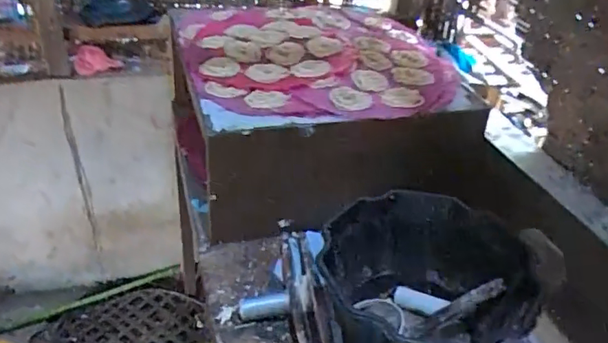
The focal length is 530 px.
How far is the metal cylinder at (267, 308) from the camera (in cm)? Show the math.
Endpoints: (238, 311), (289, 302)
Physical size: about 8.1 cm
Size in pixels = sqrt((289 - 238)^2 + (311 - 302)^2) = 52 px
Depth = focal length * physical size / size in pixels = 530 * 8.1 / 52 = 82.6 cm
